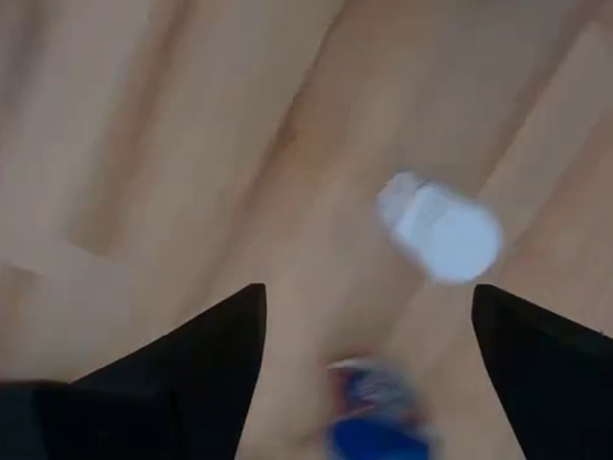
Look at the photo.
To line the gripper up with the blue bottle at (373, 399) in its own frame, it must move 13.7 cm down.
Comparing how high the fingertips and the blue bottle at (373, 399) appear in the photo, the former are higher.
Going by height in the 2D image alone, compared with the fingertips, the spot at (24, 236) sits higher.
